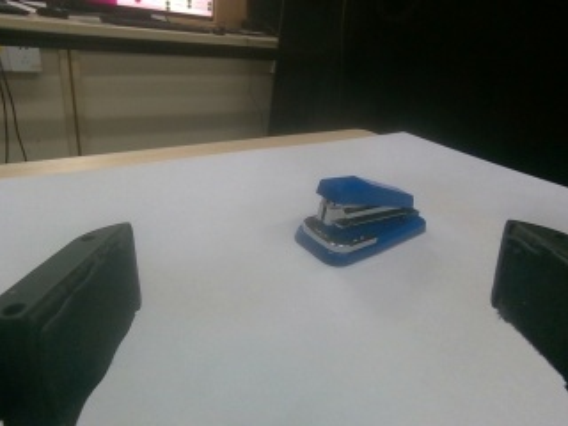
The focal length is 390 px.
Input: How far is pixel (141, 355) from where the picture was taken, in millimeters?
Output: 206 millimeters
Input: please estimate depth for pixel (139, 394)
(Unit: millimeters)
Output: 185 millimeters
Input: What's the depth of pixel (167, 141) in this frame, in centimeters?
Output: 165.3 centimeters
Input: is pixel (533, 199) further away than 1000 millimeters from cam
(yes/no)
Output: no
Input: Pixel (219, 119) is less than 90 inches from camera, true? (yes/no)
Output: yes
